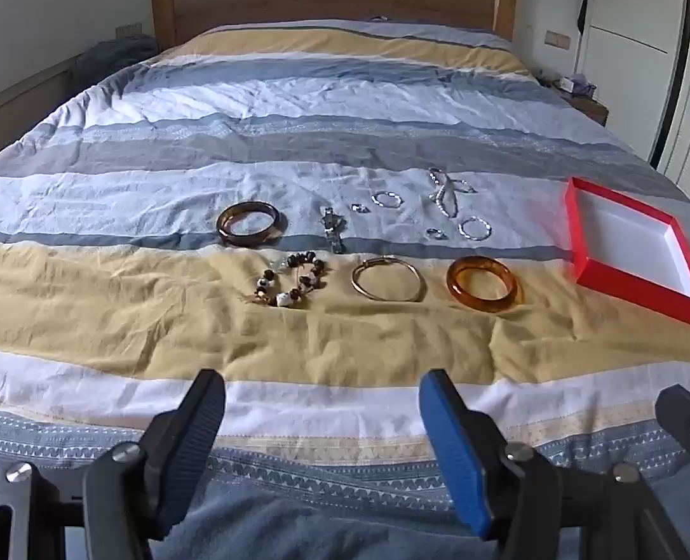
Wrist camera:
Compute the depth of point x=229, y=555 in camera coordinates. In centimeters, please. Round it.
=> 16
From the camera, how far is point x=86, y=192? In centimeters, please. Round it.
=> 49
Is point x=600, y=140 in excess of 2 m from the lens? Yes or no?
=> No
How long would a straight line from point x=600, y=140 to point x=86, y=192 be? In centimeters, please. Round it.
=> 112
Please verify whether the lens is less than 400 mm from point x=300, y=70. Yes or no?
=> No
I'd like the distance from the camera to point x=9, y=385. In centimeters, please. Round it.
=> 25
